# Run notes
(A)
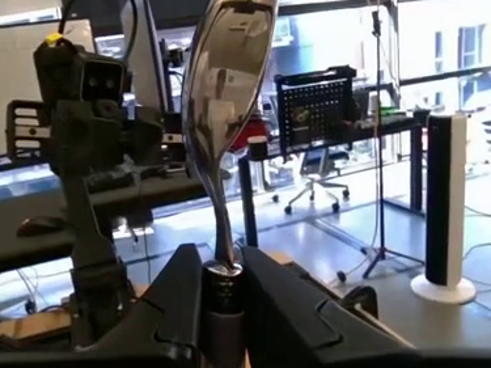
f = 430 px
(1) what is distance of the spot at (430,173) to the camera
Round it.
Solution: 2.2 m
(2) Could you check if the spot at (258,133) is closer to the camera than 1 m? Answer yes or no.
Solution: No
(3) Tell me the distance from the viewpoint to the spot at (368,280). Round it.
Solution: 2.5 m
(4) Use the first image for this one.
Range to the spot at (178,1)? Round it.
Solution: 3.5 m
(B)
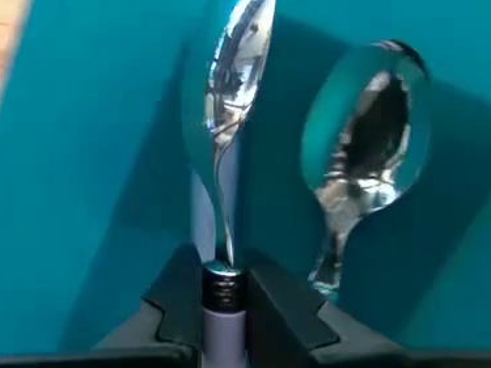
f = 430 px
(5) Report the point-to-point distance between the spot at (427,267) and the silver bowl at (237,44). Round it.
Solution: 0.1 m
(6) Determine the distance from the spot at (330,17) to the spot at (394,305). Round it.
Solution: 0.1 m
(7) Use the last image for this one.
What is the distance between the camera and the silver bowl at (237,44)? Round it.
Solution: 0.1 m
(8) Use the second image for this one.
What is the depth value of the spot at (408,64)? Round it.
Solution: 0.1 m
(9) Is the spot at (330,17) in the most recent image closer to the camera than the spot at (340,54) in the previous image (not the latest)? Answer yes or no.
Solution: Yes
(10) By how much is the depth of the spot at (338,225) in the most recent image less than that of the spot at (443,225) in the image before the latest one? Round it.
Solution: 2.1 m
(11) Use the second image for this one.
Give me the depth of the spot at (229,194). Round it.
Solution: 0.1 m
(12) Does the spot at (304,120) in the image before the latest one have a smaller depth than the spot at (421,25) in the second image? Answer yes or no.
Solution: No
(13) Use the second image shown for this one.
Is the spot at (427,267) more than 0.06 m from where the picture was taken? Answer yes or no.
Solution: Yes
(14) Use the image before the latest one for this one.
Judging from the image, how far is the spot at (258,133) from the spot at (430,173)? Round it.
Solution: 1.0 m
